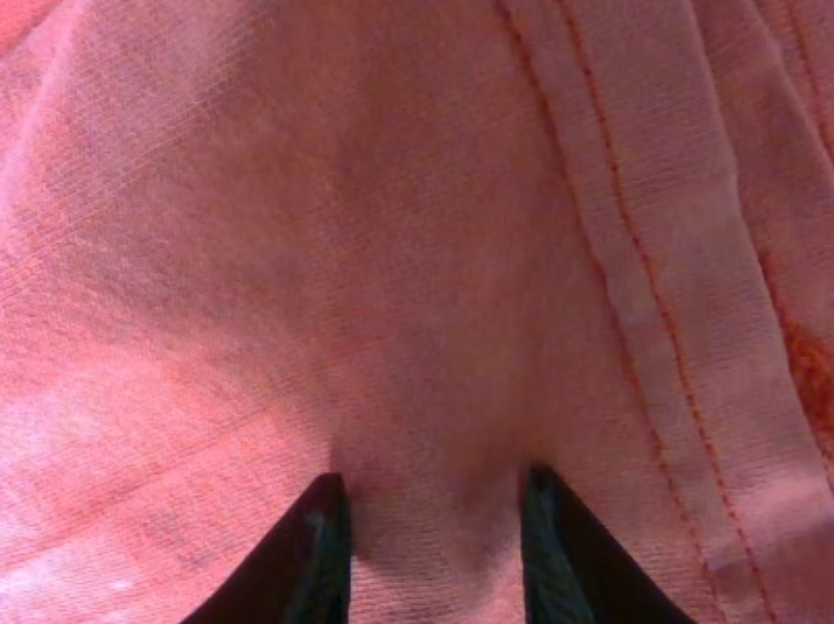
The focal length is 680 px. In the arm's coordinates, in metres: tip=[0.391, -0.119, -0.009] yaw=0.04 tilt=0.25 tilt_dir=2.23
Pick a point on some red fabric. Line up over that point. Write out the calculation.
Red fabric: at (420, 200)
Spot straight below the gripper: (432, 526)
Error right in the image ≈ -0.002 m
Error up in the image ≈ 0.046 m
Image right, in the arm's axes = (cos(yaw), sin(yaw)) = (cos(0.04), sin(0.04)) = (0.999, 0.040)
Image up, in the arm's axes = (-sin(yaw), cos(yaw)) = (-0.040, 0.999)
Move = error right · image right + error up · image up = -0.002 · (0.999, 0.040) + 0.046 · (-0.040, 0.999) = (-0.004, 0.046) m
Goal = tip + move = (0.391, -0.119) + (-0.004, 0.046) = (0.387, -0.073) m
Distance to move = √((-0.004)² + 0.046²) = 0.046 m
Lined up to begin with (within 0.02 m)? 0.046 ≥ 0.02, so no
